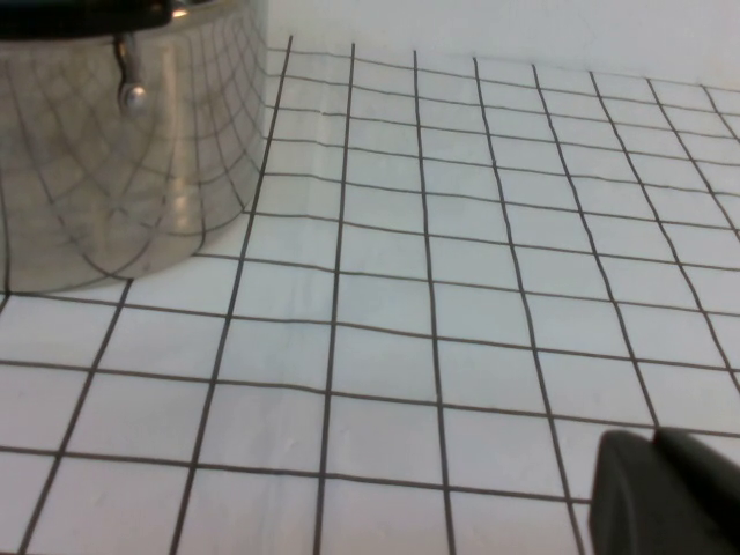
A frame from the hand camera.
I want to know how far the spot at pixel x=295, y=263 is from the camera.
35.5 centimetres
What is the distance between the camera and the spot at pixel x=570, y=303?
36.3 centimetres
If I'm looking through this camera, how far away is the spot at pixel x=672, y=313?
36.8 centimetres
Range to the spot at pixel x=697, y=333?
36.0 centimetres
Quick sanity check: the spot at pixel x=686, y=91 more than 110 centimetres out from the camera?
no
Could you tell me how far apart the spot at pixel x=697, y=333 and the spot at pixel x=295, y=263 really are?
20.8 centimetres
